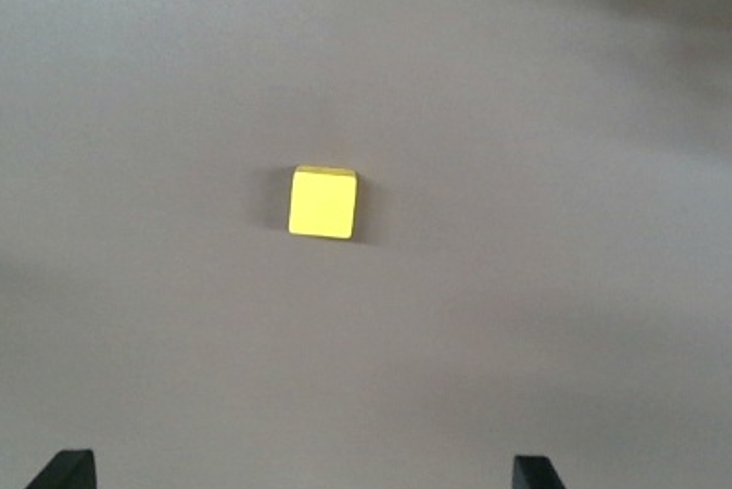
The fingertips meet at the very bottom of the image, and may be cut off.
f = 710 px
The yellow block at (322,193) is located 40 centimetres from the end effector's fingertips.
